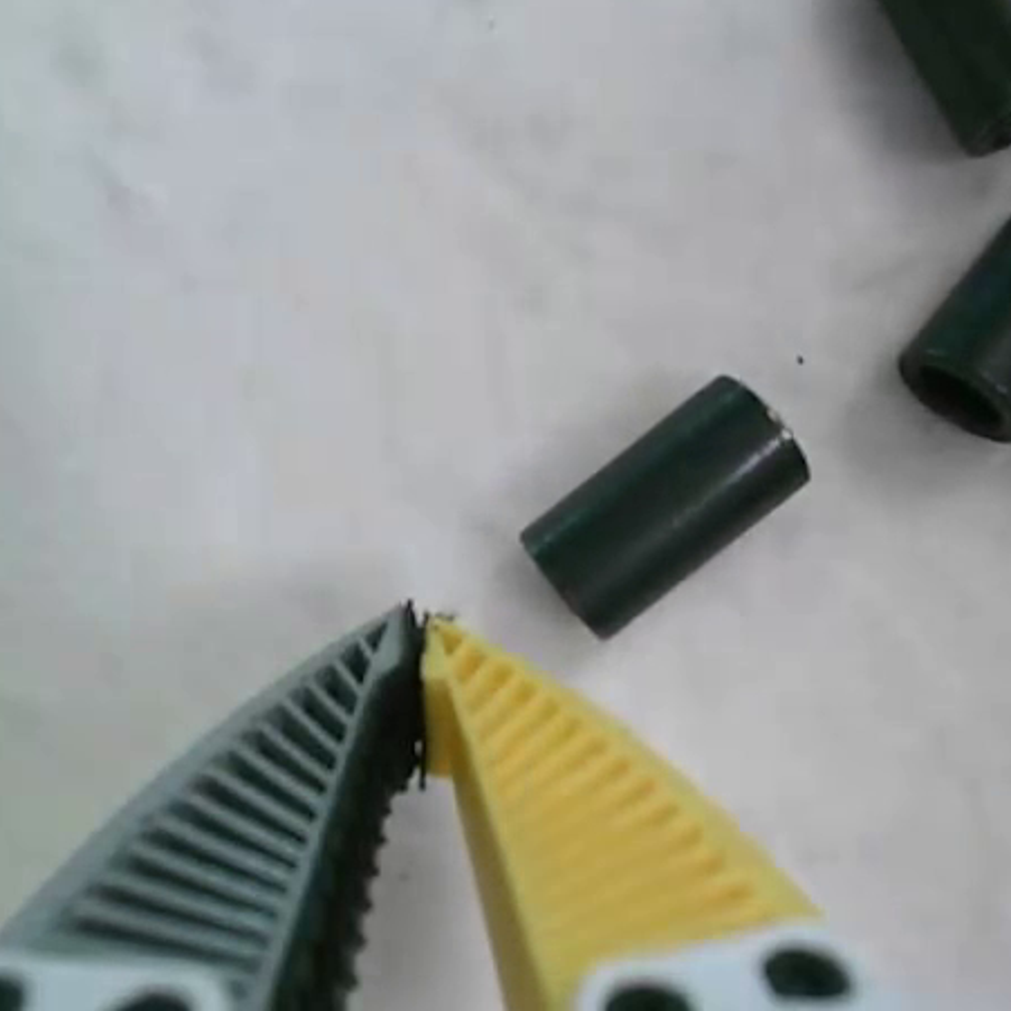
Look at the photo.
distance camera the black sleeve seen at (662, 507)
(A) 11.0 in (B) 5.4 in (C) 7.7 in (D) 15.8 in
(B) 5.4 in
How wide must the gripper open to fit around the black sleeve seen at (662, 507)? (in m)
0.019 m
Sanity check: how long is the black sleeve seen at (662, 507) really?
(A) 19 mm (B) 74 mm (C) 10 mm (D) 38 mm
(D) 38 mm
